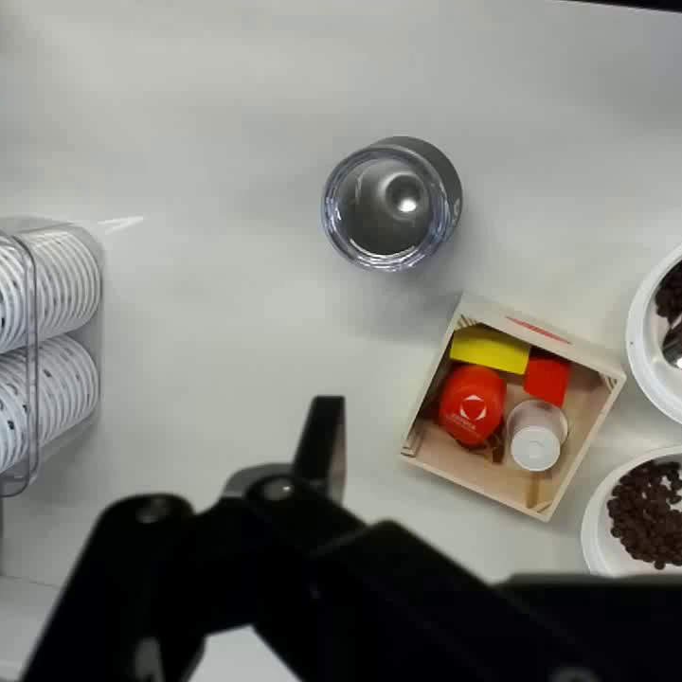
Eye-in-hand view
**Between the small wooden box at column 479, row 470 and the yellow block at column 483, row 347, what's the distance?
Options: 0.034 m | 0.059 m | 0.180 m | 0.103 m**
0.103 m

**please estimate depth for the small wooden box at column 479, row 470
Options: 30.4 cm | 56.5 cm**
56.5 cm

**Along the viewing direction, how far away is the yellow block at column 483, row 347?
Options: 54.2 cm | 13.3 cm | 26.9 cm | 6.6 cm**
54.2 cm

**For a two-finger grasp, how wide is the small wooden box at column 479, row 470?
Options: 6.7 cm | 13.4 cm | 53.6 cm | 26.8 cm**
13.4 cm

